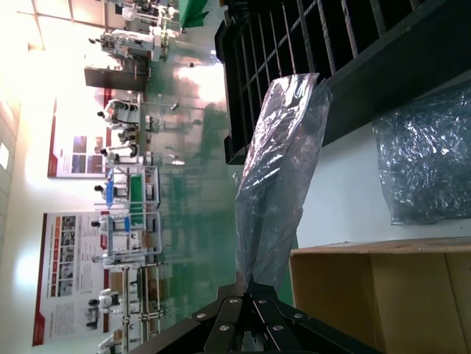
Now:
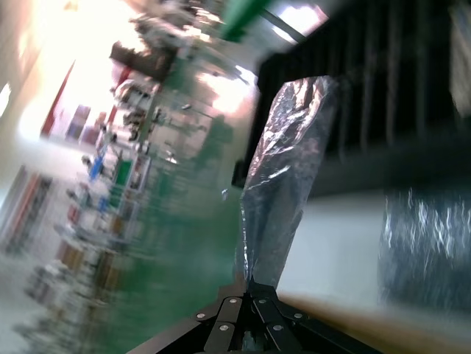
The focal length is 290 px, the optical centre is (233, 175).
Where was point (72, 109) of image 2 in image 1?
[69, 144]
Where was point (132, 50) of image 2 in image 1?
[107, 68]
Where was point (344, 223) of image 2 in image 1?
[343, 168]
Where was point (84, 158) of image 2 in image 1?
[96, 187]
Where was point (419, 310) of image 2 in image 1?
[433, 228]
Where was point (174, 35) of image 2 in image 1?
[141, 40]
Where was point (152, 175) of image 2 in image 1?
[164, 182]
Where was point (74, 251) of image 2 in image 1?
[118, 275]
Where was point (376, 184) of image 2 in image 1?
[359, 119]
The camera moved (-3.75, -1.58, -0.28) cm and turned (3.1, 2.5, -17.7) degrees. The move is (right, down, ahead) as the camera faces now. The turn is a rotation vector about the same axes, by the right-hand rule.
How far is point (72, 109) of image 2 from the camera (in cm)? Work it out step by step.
In image 1: (69, 144)
Lens distortion: small
With the camera's turn undone = (69, 144) rotated by (-3.1, -2.5, 17.7) degrees = (69, 108)
Shift in x = 69 − 72 = -3 px, too small to triangulate
Depth ≈ 524.3 cm
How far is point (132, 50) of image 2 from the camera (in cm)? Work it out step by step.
In image 1: (107, 68)
Lens distortion: small
With the camera's turn undone = (107, 68) rotated by (-3.1, -2.5, 17.7) degrees = (131, 49)
Shift in x = 131 − 132 = -1 px, too small to triangulate
Depth ≈ 556.1 cm
